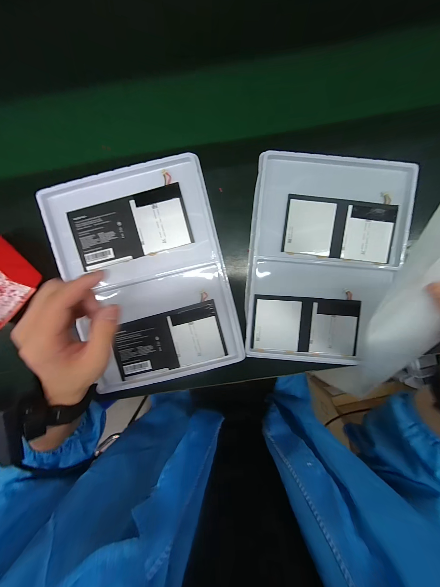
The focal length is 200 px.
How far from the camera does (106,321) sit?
0.19 metres

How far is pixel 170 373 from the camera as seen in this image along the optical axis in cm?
32.7

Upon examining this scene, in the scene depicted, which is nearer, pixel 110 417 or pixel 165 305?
pixel 165 305

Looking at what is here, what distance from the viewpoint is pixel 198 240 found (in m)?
0.31

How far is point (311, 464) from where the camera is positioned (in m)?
0.23

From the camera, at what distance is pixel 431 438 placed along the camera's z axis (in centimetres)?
24.8

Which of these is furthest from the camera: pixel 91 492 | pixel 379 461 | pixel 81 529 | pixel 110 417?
pixel 110 417

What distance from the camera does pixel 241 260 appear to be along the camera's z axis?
1.107ft

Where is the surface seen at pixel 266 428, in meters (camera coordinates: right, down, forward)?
(0.068, 0.197, 0.297)

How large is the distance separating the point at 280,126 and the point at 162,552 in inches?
19.44

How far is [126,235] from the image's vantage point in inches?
12.05

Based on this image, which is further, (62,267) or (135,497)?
(62,267)

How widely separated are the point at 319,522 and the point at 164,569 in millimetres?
129

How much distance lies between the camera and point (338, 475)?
21.3 centimetres

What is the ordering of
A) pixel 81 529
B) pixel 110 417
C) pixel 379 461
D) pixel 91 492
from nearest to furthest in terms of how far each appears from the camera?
pixel 81 529 < pixel 91 492 < pixel 379 461 < pixel 110 417

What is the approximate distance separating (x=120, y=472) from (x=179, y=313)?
0.20 metres

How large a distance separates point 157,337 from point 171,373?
6.4cm

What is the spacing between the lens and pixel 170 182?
0.998 feet

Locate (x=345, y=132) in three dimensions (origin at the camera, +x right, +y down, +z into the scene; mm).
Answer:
(241, -310, 390)

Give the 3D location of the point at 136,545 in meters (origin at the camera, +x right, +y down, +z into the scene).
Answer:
(-0.063, 0.190, 0.154)

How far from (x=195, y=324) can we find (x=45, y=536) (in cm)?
23.9

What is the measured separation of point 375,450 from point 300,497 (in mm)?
179

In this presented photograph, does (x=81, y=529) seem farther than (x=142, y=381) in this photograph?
No
